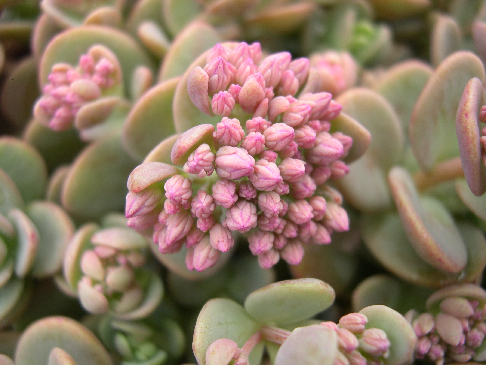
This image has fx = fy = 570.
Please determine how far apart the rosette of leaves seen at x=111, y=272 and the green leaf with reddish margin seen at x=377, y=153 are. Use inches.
1.9 inches

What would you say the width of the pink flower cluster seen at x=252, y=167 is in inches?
1.3 inches

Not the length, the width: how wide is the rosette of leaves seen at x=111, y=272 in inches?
0.6 inches

